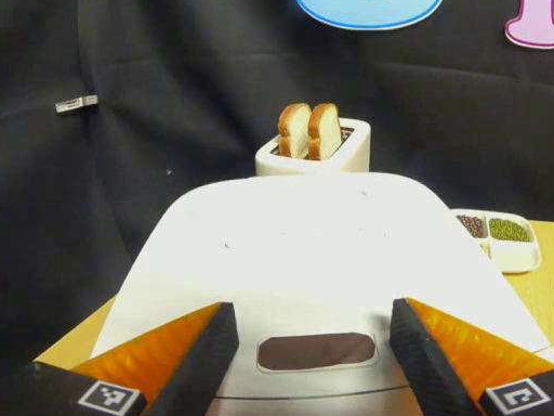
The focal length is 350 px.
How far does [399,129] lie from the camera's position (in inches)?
22.55

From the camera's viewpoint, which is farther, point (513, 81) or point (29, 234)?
point (29, 234)

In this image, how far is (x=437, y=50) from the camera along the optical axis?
0.468 m

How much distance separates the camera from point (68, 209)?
0.730 meters

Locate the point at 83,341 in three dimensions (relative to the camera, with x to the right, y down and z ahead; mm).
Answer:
(-235, 190, 344)

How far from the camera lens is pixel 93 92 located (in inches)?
27.43

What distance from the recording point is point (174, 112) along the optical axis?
721mm

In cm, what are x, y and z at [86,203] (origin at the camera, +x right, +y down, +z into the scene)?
(-47.8, 0.1, 77.3)

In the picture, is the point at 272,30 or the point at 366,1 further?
the point at 272,30

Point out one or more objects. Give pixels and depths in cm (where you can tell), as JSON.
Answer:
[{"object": "rice cooker", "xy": [315, 258]}, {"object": "toaster", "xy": [355, 150], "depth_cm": 43.7}]

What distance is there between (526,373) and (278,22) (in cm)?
64.8

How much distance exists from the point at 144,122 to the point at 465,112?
0.680 meters

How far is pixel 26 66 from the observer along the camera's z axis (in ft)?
1.759

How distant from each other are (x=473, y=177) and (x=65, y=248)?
0.920 m

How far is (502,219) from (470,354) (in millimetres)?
499

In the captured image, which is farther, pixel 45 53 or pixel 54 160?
pixel 54 160

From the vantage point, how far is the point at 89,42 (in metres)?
0.631

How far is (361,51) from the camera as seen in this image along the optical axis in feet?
1.707
